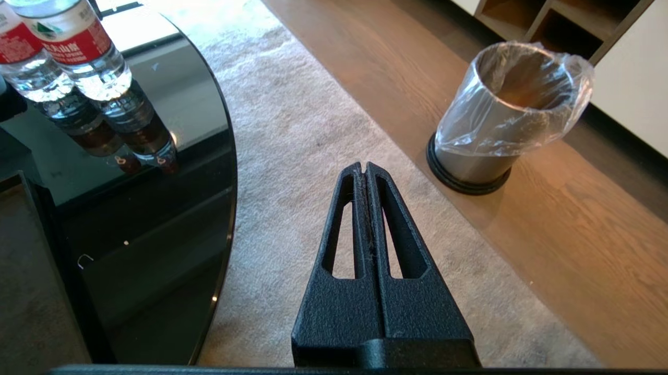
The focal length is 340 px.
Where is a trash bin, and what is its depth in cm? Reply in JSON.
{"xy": [500, 112], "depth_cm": 63.6}
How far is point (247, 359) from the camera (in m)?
0.679
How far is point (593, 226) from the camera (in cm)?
85.4
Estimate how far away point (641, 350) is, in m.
0.724
